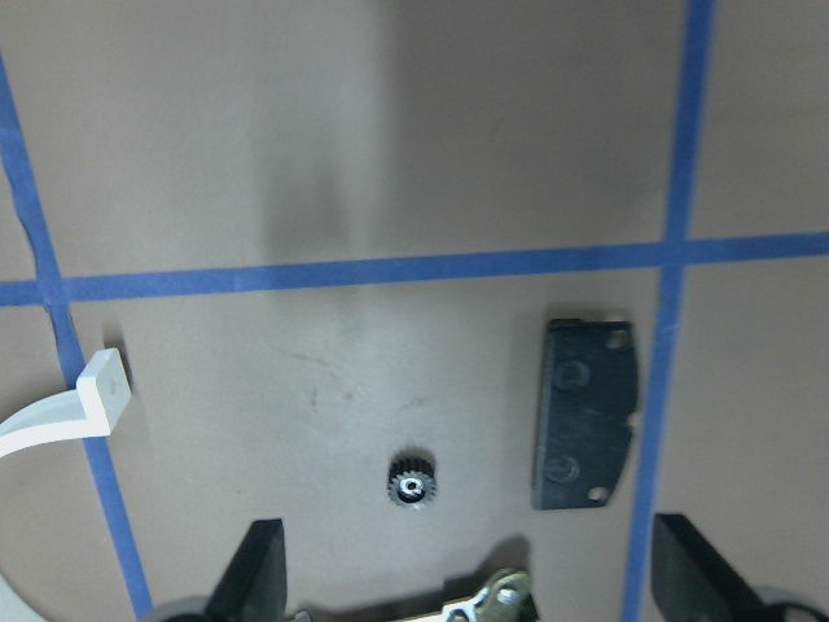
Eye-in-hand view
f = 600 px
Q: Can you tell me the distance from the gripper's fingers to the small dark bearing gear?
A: The fingertips are 0.119 m from the small dark bearing gear.
